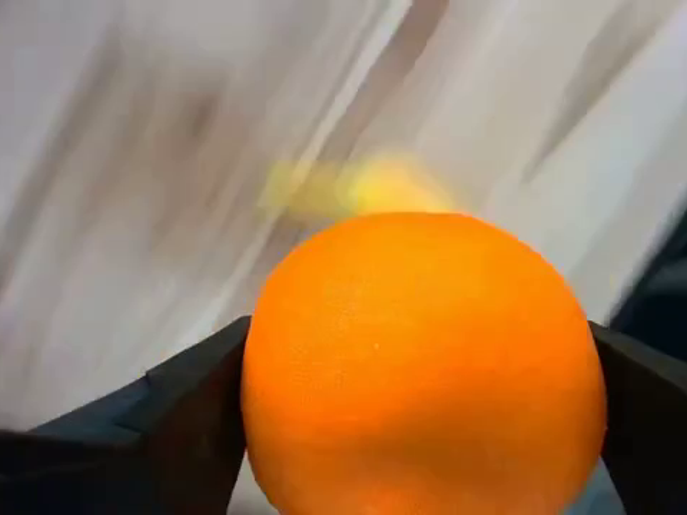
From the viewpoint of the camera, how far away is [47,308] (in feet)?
0.645

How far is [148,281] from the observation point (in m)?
0.206

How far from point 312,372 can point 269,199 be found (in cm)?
14.5

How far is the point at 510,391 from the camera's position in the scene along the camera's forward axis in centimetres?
7.2

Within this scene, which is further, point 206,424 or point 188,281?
point 188,281

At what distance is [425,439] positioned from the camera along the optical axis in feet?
0.234

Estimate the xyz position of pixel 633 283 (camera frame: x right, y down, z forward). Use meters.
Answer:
(0.201, 0.018, 0.304)

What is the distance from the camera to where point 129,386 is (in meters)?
0.073

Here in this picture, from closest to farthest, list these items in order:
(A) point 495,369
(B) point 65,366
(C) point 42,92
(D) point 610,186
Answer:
(A) point 495,369 → (C) point 42,92 → (B) point 65,366 → (D) point 610,186

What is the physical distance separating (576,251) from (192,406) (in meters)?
0.269

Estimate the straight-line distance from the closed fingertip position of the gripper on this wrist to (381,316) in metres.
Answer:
0.037

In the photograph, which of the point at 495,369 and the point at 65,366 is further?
the point at 65,366

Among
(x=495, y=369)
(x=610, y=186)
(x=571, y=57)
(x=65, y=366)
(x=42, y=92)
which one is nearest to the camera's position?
(x=495, y=369)

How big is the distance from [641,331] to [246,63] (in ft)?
1.029

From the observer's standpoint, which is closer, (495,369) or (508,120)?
(495,369)

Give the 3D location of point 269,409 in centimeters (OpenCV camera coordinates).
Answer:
(-1.2, 2.5, 7.8)

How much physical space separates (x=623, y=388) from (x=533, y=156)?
0.193 meters

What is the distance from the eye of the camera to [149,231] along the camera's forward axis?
0.200 m

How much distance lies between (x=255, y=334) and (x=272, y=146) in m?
0.134

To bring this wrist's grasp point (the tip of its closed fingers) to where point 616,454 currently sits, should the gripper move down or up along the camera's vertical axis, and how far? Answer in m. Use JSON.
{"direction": "down", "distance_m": 0.018}

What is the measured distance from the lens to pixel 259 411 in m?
0.080

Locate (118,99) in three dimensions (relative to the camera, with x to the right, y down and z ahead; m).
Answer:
(-0.084, -0.059, 0.181)

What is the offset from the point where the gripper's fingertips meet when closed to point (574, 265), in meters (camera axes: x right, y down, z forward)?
(0.128, -0.015, 0.175)

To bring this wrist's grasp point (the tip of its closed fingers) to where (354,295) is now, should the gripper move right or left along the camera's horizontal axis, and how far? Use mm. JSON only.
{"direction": "left", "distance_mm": 18}

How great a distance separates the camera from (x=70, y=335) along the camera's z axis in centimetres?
20.3

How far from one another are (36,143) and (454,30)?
179mm

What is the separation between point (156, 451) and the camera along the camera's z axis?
6.3 cm
